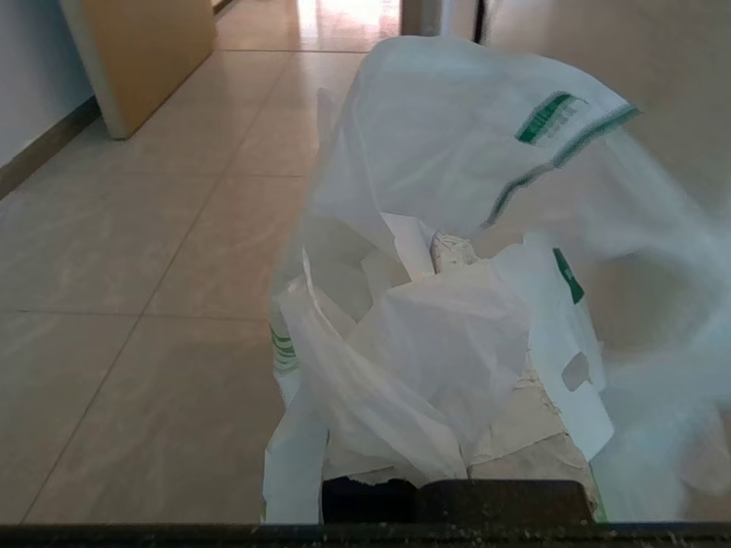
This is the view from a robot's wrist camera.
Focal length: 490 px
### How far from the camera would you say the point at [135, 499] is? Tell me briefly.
2.6 feet.

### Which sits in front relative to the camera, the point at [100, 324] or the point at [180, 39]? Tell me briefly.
Should be the point at [100, 324].

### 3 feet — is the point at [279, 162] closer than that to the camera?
no

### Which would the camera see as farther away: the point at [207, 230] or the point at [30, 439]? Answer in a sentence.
My answer is the point at [207, 230].

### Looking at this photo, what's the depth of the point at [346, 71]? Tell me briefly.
Approximately 7.4 feet.

